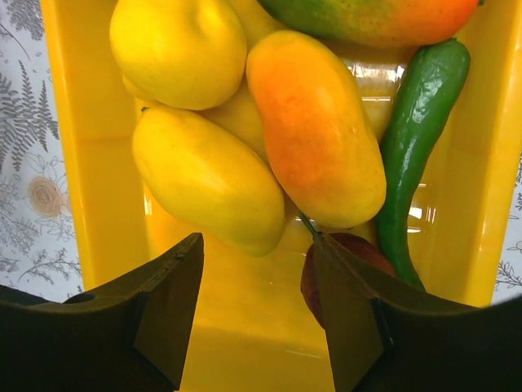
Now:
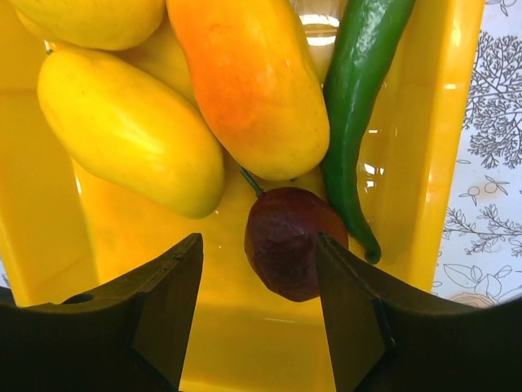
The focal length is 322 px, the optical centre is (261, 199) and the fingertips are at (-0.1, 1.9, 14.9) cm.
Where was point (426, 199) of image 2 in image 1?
[479, 255]
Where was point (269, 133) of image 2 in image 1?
[334, 188]
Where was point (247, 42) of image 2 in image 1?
[319, 112]
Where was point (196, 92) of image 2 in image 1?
[268, 149]
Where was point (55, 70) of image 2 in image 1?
[150, 126]
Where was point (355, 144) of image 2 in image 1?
[407, 199]
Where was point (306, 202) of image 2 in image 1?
[359, 248]
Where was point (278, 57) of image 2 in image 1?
[346, 125]
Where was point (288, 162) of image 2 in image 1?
[348, 214]
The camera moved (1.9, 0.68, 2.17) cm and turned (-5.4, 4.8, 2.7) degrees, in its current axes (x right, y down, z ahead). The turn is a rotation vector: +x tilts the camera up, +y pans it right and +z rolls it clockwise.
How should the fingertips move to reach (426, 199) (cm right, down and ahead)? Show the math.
Match in image 1: (479, 255)
Lens distortion: small, but there's too little parallax to triangulate reliably
Estimated depth ≈ 13.5 cm
Right of the camera = (x - centre x) * depth / focal length = (426 - 261) * 13.5 / 322 = 6.9 cm
Down from the camera = (y - centre y) * depth / focal length = (199 - 199) * 13.5 / 322 = 0.0 cm
From the fingertips = (right, down, depth) - fingertips = (6.9, 0.0, 13.5) - (-0.1, 1.9, 14.9) = (7.0, -1.9, -1.4) cm
Between the fingers? no
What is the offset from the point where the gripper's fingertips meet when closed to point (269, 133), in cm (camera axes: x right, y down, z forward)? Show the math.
Match in image 1: (334, 188)
Lens distortion: small
Corrected for the turn = (334, 188) rotated by (5.4, -4.8, -2.7) degrees = (305, 155)
Parallax in x = 305 - 269 = 36 px
Pixels from centre = 305 - 261 = 44 px
Depth = (focal length * move right - pixels from centre * move ahead) / parallax = (322 * 1.9 - 44 * 2.17) / 36 = (611.8 - 95.48) / 36 = 516.32 / 36 = 14.3 cm
Right of the camera = (x - centre x) * depth / focal length = (269 - 261) * 14.3 / 322 = 0.4 cm
Down from the camera = (y - centre y) * depth / focal length = (133 - 199) * 14.3 / 322 = -2.9 cm
From the fingertips = (right, down, depth) - fingertips = (0.4, -2.9, 14.3) - (-0.1, 1.9, 14.9) = (0.5, -4.8, -0.6) cm
Between the fingers? no
